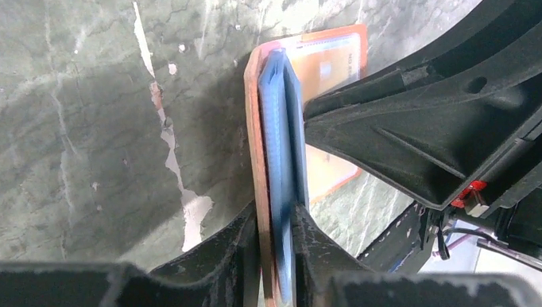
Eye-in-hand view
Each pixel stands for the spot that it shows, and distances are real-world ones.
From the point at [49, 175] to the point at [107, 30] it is 5 centimetres.
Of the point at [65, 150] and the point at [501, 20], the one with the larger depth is the point at [501, 20].
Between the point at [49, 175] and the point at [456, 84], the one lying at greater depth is the point at [456, 84].
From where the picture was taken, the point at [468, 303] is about 3 centimetres away.
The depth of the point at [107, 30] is 12 centimetres.
